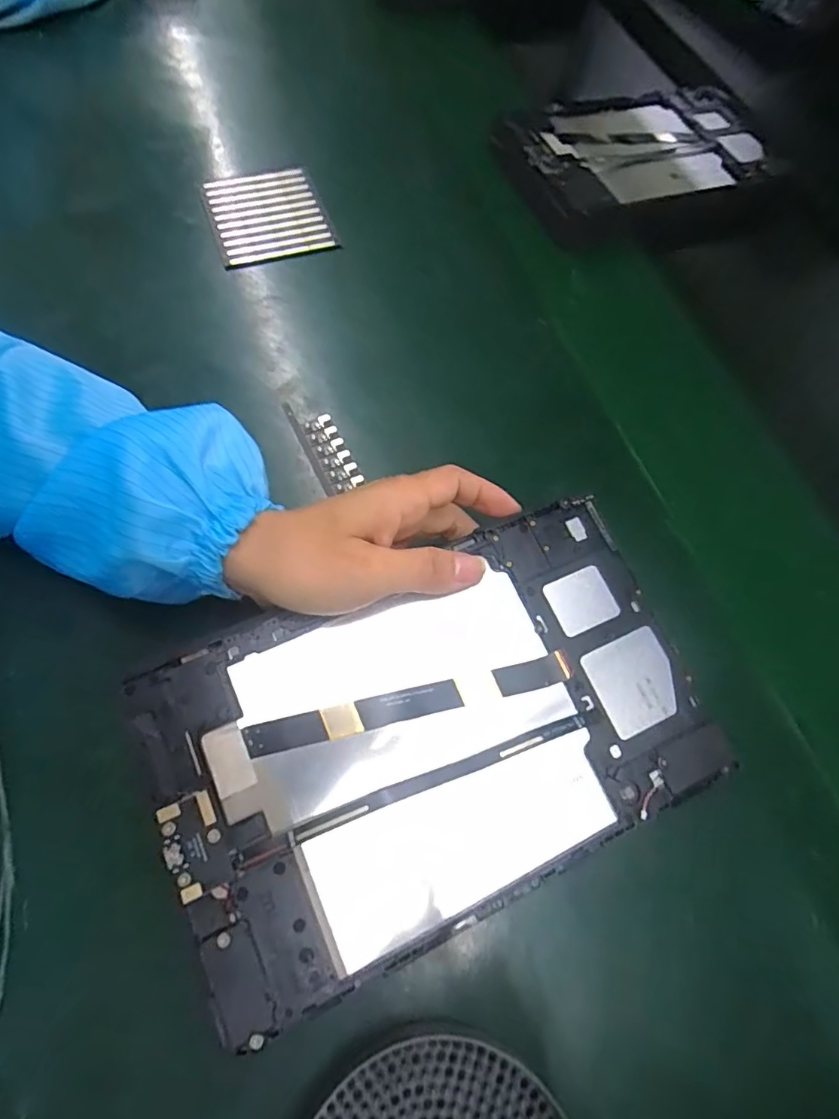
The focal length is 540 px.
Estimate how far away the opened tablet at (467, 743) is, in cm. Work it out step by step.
Endpoints: (174, 881), (649, 611)
Actual span ≈ 24.2 cm
Span in pixels = √((649 - 174)² + (881 - 611)²) = 546 px
Depth = focal length · actual span / span in pixels = 540 · 24.2 / 546 = 23.9 cm
